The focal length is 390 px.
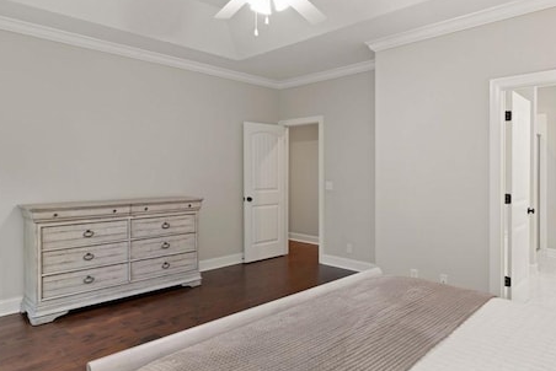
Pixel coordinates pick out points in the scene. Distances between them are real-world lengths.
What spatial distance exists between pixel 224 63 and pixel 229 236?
2.33 meters

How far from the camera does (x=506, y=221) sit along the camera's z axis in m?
3.20

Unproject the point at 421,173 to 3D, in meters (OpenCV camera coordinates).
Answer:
(1.42, -0.12, 3.67)

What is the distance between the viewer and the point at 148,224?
4206 millimetres

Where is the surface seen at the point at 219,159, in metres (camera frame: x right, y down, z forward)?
(-0.78, -0.36, 5.40)

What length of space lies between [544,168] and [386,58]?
3.51m

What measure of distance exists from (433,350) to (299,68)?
431 centimetres

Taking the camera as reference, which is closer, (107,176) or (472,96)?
(472,96)

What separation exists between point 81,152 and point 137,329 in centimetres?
199

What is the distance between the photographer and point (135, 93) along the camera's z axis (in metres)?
4.63

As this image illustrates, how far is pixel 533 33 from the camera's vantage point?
9.61 feet

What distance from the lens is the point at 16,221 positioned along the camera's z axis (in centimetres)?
390

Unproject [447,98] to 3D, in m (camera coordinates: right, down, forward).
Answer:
(1.59, -0.82, 3.48)

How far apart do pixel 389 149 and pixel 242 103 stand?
2516 mm

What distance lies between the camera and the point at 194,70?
5117 millimetres

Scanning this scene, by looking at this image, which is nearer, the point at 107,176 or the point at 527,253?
the point at 527,253

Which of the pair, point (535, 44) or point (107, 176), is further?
point (107, 176)

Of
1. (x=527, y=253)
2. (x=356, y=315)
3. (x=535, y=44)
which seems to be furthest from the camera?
(x=527, y=253)

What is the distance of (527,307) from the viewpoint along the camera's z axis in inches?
72.6

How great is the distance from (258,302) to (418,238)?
1726mm

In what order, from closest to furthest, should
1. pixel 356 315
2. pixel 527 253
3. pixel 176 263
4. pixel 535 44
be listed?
pixel 356 315, pixel 535 44, pixel 527 253, pixel 176 263

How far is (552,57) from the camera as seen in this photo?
2.82 m

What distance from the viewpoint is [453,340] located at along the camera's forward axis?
153 cm
